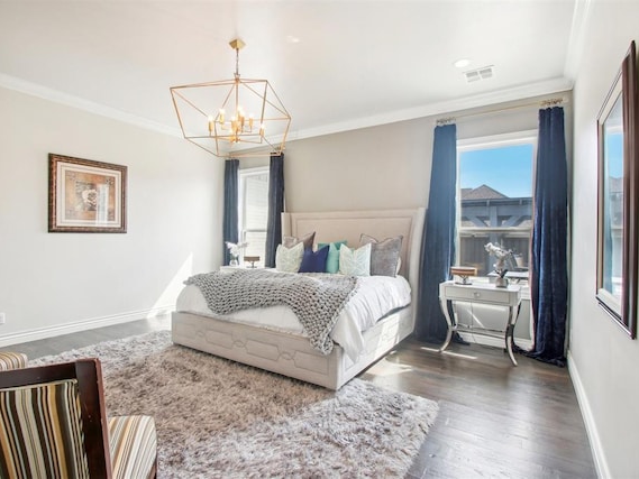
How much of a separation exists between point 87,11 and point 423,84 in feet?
9.88

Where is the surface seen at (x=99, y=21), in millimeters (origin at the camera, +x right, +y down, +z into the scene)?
(-1654, -1635, 2529)

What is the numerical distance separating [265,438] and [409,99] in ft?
12.1

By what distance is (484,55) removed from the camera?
309cm

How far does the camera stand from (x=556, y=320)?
11.1 ft

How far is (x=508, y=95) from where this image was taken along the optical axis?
381 centimetres

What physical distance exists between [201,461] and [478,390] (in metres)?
2.07

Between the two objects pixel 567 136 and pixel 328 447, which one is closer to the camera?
pixel 328 447

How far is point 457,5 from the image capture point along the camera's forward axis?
2.41 metres

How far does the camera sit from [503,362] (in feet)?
11.0

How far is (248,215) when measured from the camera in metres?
6.10

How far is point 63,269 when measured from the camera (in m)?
3.91

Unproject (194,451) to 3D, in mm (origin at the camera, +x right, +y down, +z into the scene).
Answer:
(-680, 1154, 1857)

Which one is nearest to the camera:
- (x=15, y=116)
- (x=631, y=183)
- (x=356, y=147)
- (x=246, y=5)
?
(x=631, y=183)

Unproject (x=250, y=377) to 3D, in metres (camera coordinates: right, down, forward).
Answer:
(-0.56, 1.13, 2.81)

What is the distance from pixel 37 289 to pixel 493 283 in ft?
16.0

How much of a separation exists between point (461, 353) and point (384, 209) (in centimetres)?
191

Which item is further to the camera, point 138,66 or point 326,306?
point 138,66

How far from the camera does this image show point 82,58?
305cm

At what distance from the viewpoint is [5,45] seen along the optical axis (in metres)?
2.82

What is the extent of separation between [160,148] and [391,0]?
385 cm

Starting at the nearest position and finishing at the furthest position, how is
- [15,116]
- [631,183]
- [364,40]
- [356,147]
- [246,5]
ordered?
[631,183] → [246,5] → [364,40] → [15,116] → [356,147]
